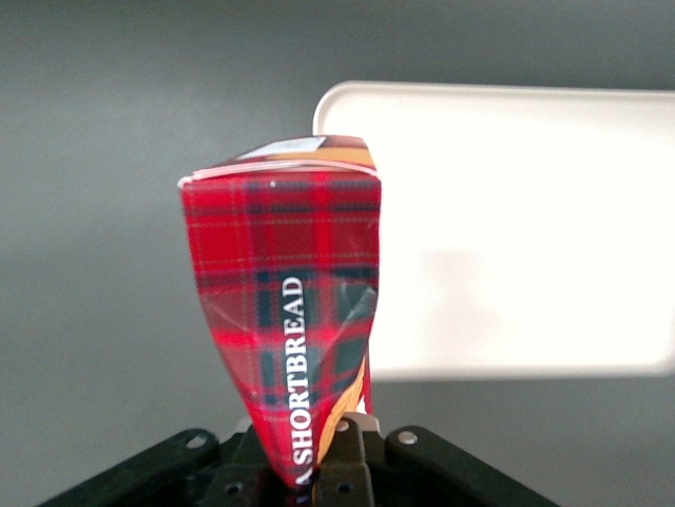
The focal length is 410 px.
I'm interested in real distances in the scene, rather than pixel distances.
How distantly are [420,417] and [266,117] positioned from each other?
0.320 m

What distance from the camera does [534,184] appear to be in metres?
0.377

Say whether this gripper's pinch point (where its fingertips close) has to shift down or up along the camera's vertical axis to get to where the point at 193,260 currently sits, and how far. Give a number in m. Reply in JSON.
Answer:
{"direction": "up", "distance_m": 0.052}

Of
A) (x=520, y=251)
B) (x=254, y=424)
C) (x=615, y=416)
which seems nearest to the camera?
(x=254, y=424)

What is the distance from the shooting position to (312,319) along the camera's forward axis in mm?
83

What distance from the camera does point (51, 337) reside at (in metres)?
0.373

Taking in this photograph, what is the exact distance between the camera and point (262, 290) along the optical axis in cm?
8.1

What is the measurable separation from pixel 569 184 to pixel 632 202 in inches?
2.65

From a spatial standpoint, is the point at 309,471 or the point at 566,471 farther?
the point at 566,471

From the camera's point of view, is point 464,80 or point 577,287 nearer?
point 464,80

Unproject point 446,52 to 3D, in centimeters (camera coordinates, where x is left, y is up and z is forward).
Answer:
(-9.2, 17.8, 35.1)

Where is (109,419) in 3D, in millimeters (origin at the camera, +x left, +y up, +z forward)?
(221, -154, 389)

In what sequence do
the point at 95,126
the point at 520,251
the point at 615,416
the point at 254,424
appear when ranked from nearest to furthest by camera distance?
the point at 254,424, the point at 95,126, the point at 520,251, the point at 615,416

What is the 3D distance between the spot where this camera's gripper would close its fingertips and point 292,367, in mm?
84

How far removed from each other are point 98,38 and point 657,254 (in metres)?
0.543

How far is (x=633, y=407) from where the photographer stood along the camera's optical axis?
1.401 feet

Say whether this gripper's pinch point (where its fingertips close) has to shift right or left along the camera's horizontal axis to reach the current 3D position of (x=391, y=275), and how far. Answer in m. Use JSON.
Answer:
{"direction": "right", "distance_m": 0.060}

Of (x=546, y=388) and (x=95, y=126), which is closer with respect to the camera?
(x=95, y=126)

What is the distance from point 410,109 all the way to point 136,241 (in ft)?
0.884

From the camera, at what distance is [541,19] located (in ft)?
1.154

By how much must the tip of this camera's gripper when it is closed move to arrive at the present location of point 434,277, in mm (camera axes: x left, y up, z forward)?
(-100, 35, 222)

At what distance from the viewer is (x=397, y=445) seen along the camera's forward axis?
10.6cm

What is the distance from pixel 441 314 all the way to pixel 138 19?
1.204 feet

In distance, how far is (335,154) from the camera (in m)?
0.088

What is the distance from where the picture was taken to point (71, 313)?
37.1 cm

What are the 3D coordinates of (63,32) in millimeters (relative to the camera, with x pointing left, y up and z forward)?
(226, 185, 332)

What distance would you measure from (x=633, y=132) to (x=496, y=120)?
131 millimetres
